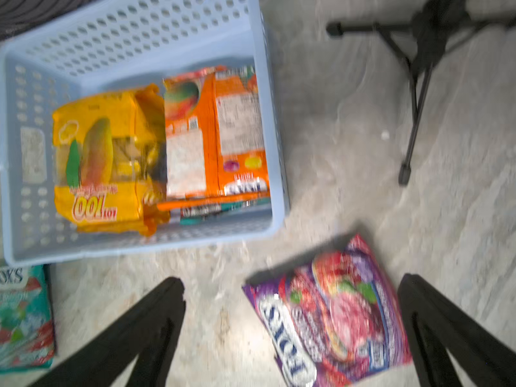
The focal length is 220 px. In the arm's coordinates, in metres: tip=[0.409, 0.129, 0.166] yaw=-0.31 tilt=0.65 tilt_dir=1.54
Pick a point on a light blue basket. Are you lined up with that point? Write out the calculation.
Light blue basket: at (119, 44)
Going straight down, the gripper lands at: (316, 265)
Offset right in the image ≈ -0.250 m
Offset up in the image ≈ 0.257 m
Image right, in the arm's axes = (cos(yaw), sin(yaw)) = (cos(-0.31), sin(-0.31)) = (0.952, -0.305)
Image up, in the arm's axes = (-sin(yaw), cos(yaw)) = (0.305, 0.952)
Move = offset right · image right + offset up · image up = -0.250 · (0.952, -0.305) + 0.257 · (0.305, 0.952) = (-0.160, 0.321) m
Goal = tip + move = (0.409, 0.129) + (-0.160, 0.321) = (0.249, 0.450) m
Distance to move = √((-0.160)² + 0.321²) = 0.359 m
Lined up (within 0.02 m)? 0.359 ≥ 0.02, so no
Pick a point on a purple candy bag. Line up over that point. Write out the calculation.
Purple candy bag: at (327, 309)
Going straight down, the gripper lands at: (316, 265)
Offset right in the image ≈ 0.011 m
Offset up in the image ≈ -0.040 m
Image right, in the arm's axes = (cos(yaw), sin(yaw)) = (cos(-0.31), sin(-0.31)) = (0.952, -0.305)
Image up, in the arm's axes = (-sin(yaw), cos(yaw)) = (0.305, 0.952)
Move = offset right · image right + offset up · image up = 0.011 · (0.952, -0.305) + (-0.040) · (0.305, 0.952) = (-0.002, -0.041) m
Goal = tip + move = (0.409, 0.129) + (-0.002, -0.041) = (0.407, 0.088) m
Distance to move = √((-0.002)² + (-0.041)²) = 0.041 m
Lined up to begin with (within 0.02 m)? 0.041 ≥ 0.02, so no
